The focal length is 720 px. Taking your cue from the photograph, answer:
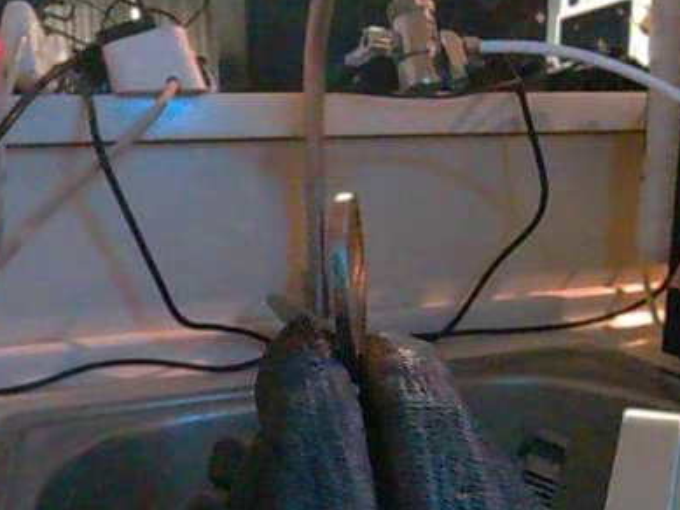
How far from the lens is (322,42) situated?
1.775ft

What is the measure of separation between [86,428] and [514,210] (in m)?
0.44

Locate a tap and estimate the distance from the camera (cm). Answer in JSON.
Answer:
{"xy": [418, 44], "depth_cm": 39.8}

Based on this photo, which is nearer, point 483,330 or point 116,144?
point 116,144

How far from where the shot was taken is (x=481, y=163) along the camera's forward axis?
674 mm

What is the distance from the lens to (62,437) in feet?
1.55

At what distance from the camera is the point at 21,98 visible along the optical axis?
50.5cm

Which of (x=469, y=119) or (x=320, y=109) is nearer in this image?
(x=320, y=109)

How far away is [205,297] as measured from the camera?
1.959 ft

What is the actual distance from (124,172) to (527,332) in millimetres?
414

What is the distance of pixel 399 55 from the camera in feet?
1.31

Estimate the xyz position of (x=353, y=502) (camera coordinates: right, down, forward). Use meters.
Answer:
(0.001, 0.022, 0.061)

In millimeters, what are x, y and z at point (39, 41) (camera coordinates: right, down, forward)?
(-233, -165, 543)

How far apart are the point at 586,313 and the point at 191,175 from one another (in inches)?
16.89

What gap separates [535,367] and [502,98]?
9.57 inches

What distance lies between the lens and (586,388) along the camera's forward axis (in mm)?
578

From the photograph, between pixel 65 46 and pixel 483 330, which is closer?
pixel 65 46

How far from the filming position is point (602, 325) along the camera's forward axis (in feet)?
2.40
